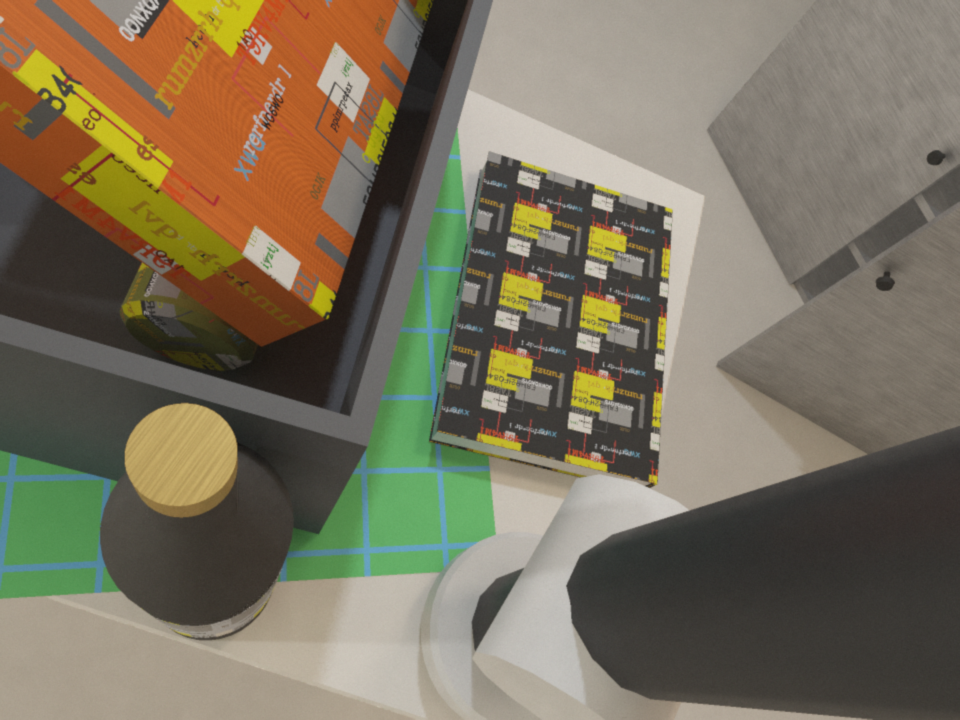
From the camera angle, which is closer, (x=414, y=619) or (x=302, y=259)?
(x=302, y=259)

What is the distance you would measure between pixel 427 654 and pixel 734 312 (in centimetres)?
141.6

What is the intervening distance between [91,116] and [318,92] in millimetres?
146

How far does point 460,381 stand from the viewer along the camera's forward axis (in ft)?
1.82

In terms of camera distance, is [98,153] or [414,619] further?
[414,619]

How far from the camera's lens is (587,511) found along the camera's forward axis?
1.245 feet

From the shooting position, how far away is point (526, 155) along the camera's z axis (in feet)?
2.24

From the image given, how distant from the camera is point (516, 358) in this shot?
57.6 centimetres

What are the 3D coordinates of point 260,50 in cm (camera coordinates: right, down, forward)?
(-11.5, -16.2, 40.6)

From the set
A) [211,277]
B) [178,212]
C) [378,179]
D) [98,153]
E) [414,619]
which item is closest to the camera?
[98,153]

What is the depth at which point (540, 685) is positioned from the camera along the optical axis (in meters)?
0.34

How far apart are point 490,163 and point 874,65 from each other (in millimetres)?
1196

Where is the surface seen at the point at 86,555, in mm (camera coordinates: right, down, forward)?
(-240, 119, 473)

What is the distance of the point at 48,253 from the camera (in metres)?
0.53

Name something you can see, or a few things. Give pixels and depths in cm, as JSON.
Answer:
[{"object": "book", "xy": [558, 326], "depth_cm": 59.6}]

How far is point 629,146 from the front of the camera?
1.83 metres

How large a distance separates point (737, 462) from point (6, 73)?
59.63 inches

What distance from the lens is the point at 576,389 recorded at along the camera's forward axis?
0.58m
